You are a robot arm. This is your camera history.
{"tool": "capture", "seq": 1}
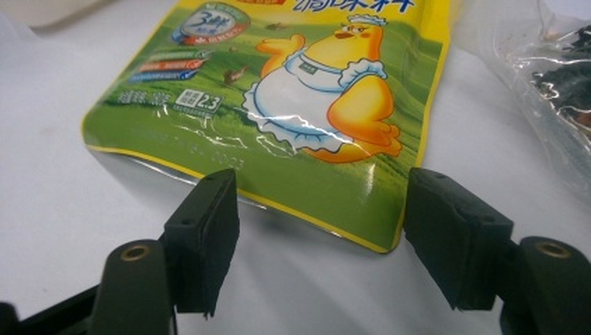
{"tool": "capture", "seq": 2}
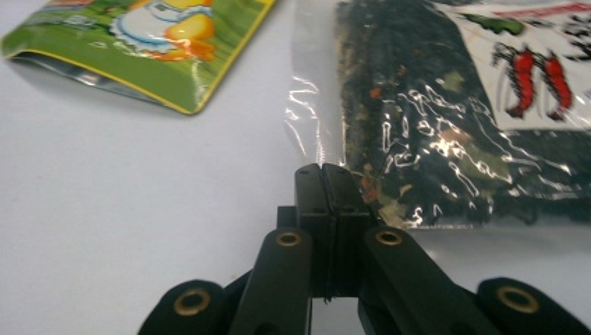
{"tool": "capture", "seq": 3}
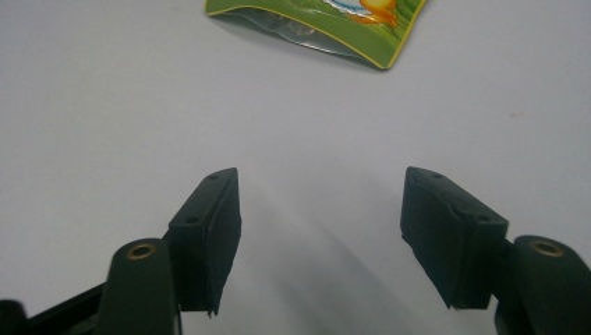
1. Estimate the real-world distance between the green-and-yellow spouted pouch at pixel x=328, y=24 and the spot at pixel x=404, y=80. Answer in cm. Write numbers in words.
Six centimetres.
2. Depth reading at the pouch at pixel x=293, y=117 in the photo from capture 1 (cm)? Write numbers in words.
Eleven centimetres.
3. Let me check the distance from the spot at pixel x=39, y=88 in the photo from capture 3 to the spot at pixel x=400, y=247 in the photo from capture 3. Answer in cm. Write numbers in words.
Twenty-three centimetres.
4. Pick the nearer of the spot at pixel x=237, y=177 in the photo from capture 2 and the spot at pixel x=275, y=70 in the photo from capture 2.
The spot at pixel x=237, y=177 in the photo from capture 2.
